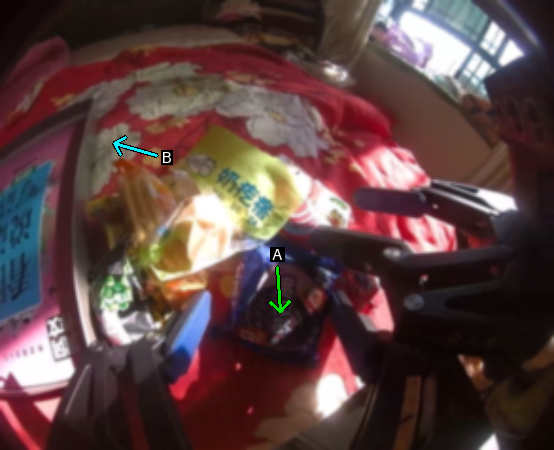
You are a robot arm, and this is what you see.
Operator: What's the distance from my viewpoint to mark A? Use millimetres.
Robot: Close to 113 mm.
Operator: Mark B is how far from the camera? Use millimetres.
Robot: Somewhere near 163 mm.
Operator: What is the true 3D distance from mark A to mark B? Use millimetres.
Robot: Around 226 mm.
